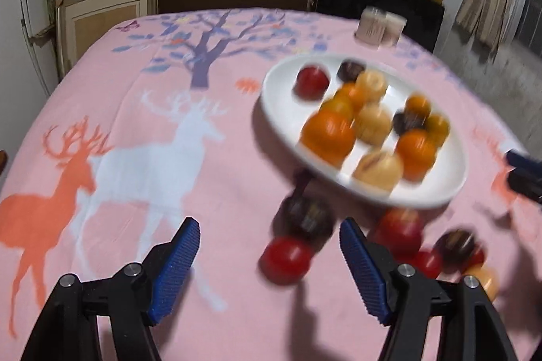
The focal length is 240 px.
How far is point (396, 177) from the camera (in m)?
0.185
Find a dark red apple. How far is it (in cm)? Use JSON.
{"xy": [313, 81], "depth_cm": 26.0}
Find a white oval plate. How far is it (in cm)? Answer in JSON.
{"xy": [286, 113], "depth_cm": 25.4}
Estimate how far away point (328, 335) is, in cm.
12.4
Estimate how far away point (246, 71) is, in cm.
32.4
